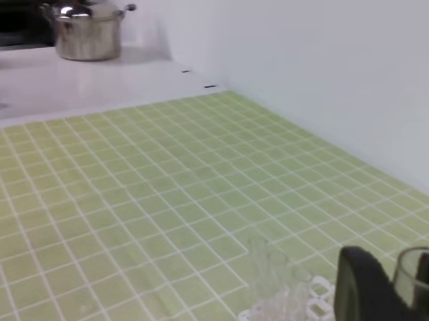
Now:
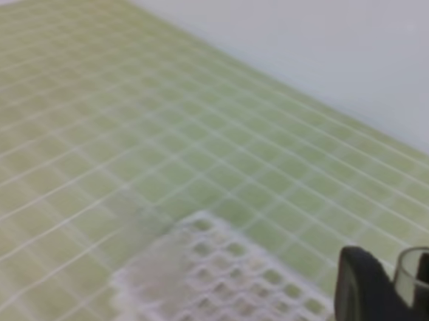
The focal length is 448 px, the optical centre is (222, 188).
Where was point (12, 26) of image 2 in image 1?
[180, 118]
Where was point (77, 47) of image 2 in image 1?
[229, 137]
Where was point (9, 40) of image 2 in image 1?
[177, 128]
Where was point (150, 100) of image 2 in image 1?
[285, 184]
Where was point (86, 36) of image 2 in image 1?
[237, 129]
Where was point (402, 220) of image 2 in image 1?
out of view
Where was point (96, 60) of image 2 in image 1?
[242, 149]
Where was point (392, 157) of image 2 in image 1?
out of view
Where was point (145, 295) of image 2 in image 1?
out of view
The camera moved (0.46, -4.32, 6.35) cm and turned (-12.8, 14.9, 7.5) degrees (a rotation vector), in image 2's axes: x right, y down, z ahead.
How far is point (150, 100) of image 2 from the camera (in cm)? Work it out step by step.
In image 1: (285, 184)
Lens distortion: small
Without the rotation = (285, 184) rotated by (12.8, -14.9, -7.5) degrees = (160, 81)
Parallax in y = 81 - 100 = -19 px
Pixels from centre = 81 - 188 = -107 px
Depth = (focal length * move down - pixels from centre * move ahead) / parallax = (448 * (-4.32) - (-107) * 6.35) / (-19) = (-1935.36 - (-679.45)) / (-19) = -1255.91 / (-19) = 66.1 cm
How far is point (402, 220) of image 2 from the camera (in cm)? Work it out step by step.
In image 1: out of view, so can't triangulate
Depth ~ 52.7 cm
